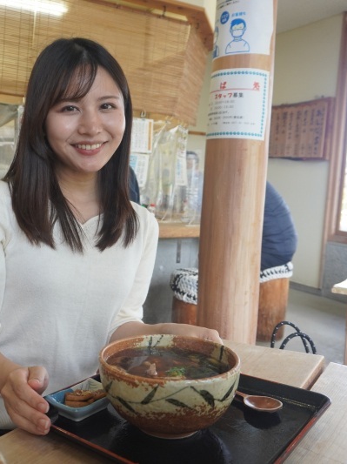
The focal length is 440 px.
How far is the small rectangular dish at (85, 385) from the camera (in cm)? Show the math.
Opposite edges: (49, 407), (102, 385)
True size ≈ 9.8 cm
Apparent size = √((102 − 49)² + (407 − 385)²) = 57 px
Depth = focal length × true size / apparent size = 440 × 9.8 / 57 = 75.6 cm
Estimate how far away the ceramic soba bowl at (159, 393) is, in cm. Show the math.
Opposite edges: (99, 377), (239, 377)
True size ≈ 20.1 cm
Apparent size = 239 − 99 = 140 px
Depth = focal length × true size / apparent size = 440 × 20.1 / 140 = 63.2 cm
